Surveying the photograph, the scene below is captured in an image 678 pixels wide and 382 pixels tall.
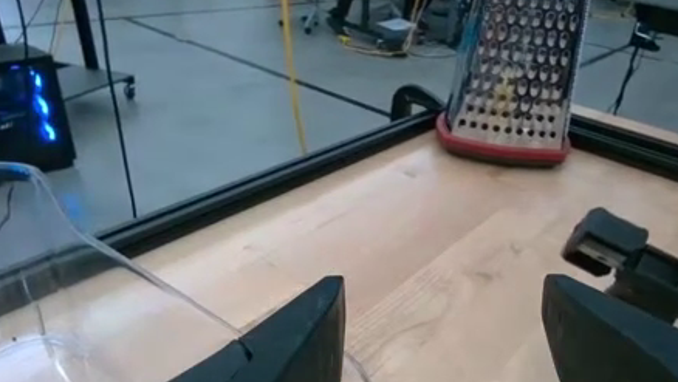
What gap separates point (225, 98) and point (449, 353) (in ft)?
10.139

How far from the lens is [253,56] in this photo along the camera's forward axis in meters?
4.035

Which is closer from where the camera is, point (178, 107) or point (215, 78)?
point (178, 107)

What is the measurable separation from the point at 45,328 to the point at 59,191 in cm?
205.6

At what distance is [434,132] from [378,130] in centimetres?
8.6

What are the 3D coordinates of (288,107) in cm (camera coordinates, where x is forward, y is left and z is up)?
(314.8, 29.8, 51.1)

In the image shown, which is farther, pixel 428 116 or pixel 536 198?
pixel 428 116

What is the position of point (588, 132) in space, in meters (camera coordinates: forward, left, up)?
(0.602, -0.315, 0.074)

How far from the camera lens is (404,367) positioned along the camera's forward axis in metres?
0.294

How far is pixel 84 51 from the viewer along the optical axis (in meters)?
3.108

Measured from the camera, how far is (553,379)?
285 mm

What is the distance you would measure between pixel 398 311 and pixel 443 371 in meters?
0.057

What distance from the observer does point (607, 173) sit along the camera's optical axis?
540mm

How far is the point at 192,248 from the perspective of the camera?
397 millimetres

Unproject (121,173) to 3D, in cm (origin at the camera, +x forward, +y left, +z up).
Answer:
(229.9, 93.7, 7.2)

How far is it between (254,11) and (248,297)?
17.919 feet

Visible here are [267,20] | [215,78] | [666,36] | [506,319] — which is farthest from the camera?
[267,20]

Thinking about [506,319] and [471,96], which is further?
[471,96]

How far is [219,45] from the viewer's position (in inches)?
167.82

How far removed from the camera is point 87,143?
8.399 ft

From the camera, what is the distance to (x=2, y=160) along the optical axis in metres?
2.227

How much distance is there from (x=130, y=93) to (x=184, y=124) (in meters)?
0.598

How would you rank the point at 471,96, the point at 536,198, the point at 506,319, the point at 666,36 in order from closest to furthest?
1. the point at 506,319
2. the point at 536,198
3. the point at 471,96
4. the point at 666,36
